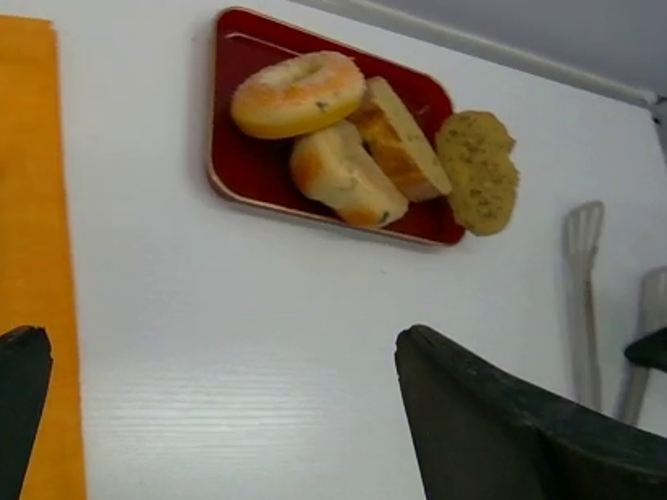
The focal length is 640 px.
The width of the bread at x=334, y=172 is 2in.
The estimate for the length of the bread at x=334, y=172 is 3in.
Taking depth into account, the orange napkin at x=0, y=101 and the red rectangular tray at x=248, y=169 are 7in apart.
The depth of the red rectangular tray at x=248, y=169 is 18in.
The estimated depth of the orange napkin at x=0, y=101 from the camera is 15in.
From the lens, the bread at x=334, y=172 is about 17in away.
